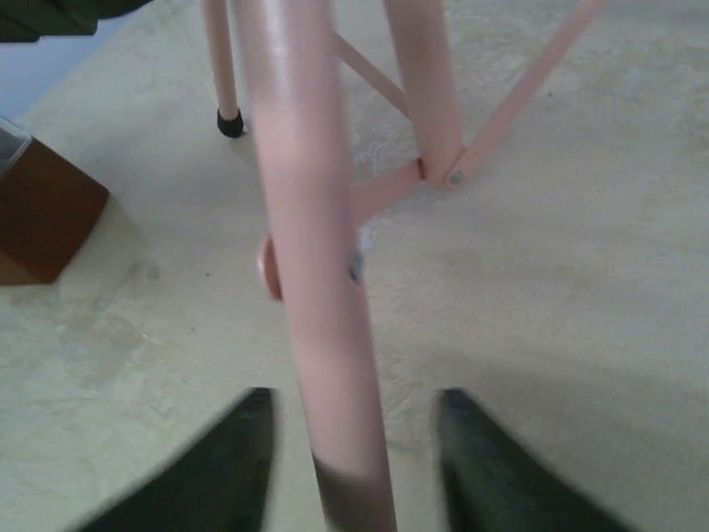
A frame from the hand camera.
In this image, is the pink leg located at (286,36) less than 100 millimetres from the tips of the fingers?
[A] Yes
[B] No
[A] Yes
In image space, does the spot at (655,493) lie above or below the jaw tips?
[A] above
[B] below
[B] below
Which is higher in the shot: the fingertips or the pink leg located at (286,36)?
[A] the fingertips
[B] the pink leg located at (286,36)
[B] the pink leg located at (286,36)
